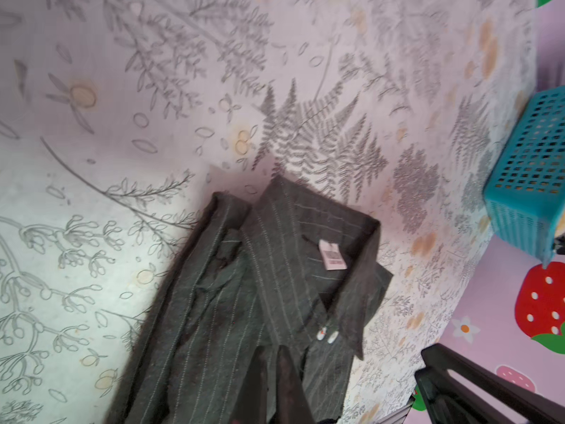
What distance separates the spot at pixel x=345, y=70 from the camera? Roughly is fine. Answer: Around 0.18 m
What distance separates the spot at pixel x=216, y=260 from the camera? Roughly is fine. Answer: Around 0.14 m
What distance separates the spot at pixel x=499, y=372 from the camera? Roughly is fine. Answer: Around 0.58 m
What distance separates the spot at pixel x=416, y=323 from the camera? Roughly is fine. Answer: Around 0.47 m
What distance separates the spot at pixel x=342, y=244 from the camera? Roughly is fine. Answer: Around 0.21 m
